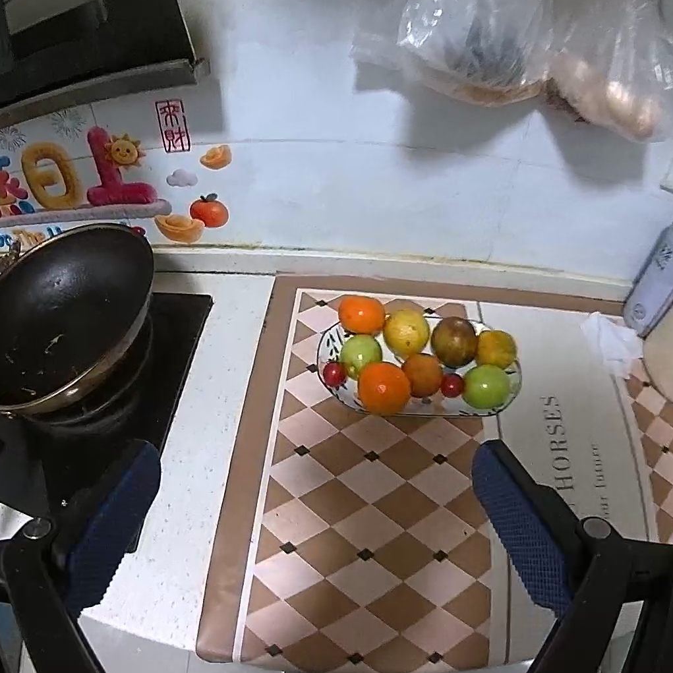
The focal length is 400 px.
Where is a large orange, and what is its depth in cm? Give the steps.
Position in the image: (382, 383)
Opposite edges: (384, 362), (384, 415)
Size in pixels = 415 - 362 = 53 px
Physical size ≈ 6.0 cm
Depth = focal length * physical size / size in pixels = 400 * 6.0 / 53 = 45.3 cm
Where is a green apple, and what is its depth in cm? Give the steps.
Position in the image: (360, 351)
Opposite edges: (343, 365), (376, 340)
Size in pixels = sqrt((376 - 343)^2 + (365 - 340)^2) = 41 px
Physical size ≈ 5.1 cm
Depth = focal length * physical size / size in pixels = 400 * 5.1 / 41 = 49.8 cm
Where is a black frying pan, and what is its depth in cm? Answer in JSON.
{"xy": [53, 327], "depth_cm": 50.3}
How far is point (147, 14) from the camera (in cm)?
27.5
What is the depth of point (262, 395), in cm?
50.8
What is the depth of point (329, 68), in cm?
39.9
